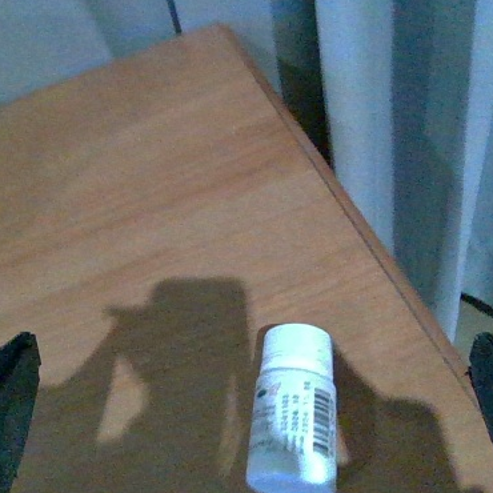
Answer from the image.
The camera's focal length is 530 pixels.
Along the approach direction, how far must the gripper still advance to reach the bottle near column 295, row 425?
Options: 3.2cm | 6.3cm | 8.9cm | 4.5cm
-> 4.5cm
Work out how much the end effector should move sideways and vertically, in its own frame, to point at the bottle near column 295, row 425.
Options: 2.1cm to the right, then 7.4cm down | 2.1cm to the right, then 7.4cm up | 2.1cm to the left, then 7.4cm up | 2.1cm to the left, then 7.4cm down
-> 2.1cm to the right, then 7.4cm down
